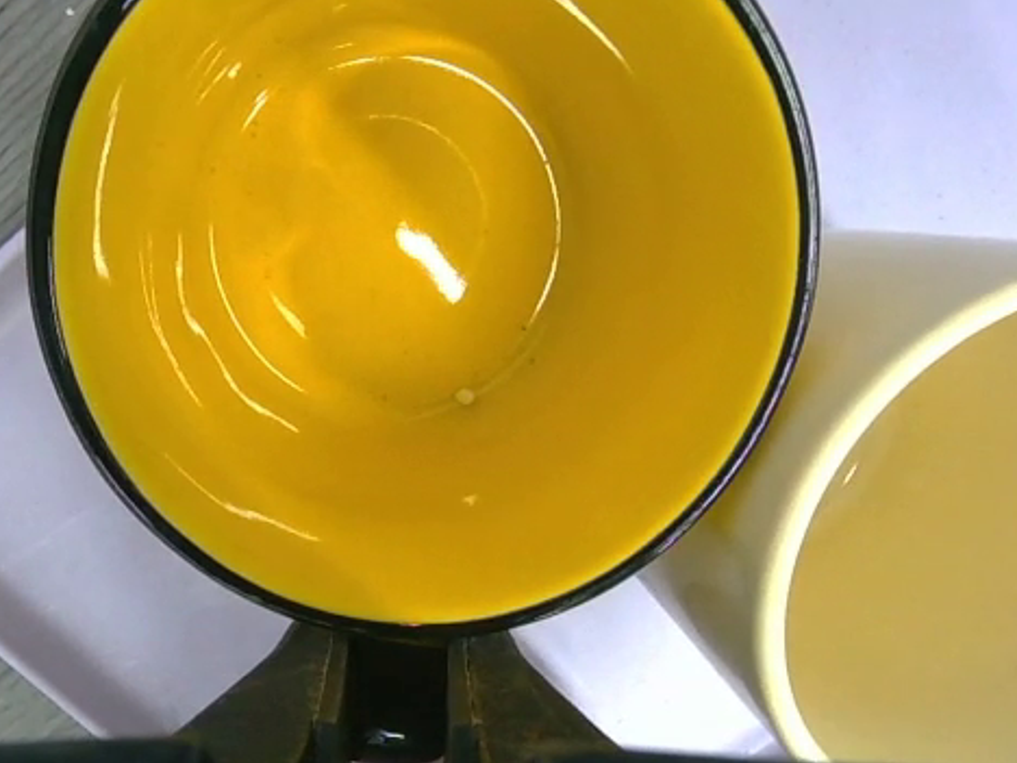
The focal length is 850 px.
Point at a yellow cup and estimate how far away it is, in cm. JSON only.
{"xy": [427, 272], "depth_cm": 13.6}
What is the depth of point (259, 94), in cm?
11.6
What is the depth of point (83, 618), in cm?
19.5
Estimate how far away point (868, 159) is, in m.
0.181
